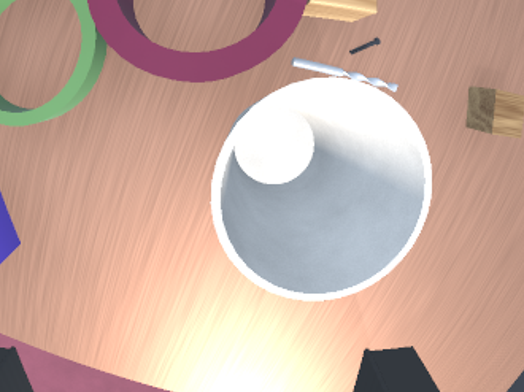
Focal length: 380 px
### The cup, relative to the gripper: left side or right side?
Confirmed: right.

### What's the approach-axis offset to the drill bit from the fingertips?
The drill bit: 155 millimetres.

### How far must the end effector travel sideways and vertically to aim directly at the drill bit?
You'd go 79 millimetres right and 78 millimetres up.

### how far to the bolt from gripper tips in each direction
96 millimetres right, 96 millimetres up and 157 millimetres forward to reach the bolt.

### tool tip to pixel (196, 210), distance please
About 157 millimetres from pixel (196, 210).

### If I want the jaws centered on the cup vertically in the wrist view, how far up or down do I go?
Looks like 14 millimetres up.

